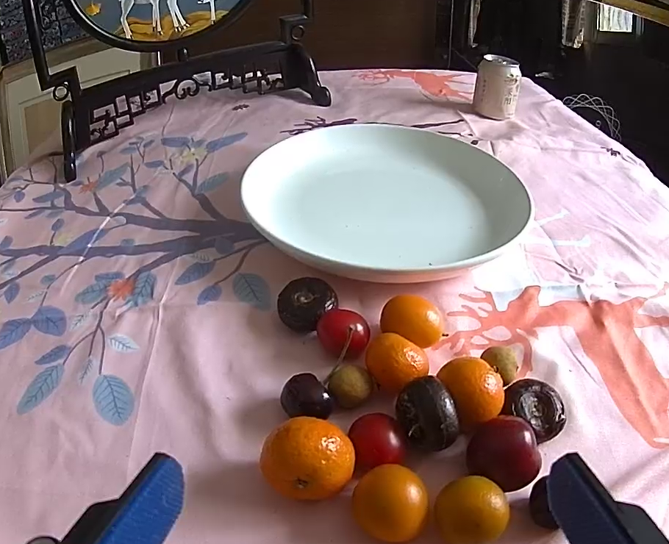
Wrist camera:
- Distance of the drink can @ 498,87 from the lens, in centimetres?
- I'd estimate 58.0 centimetres.
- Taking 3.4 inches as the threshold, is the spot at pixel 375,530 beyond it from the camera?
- Yes
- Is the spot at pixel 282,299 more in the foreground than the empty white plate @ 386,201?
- Yes
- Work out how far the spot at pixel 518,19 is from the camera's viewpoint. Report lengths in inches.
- Roughly 43.5 inches.
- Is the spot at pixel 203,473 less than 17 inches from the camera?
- Yes
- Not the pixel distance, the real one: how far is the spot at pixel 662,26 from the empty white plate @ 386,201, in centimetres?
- Roughly 143.9 centimetres.
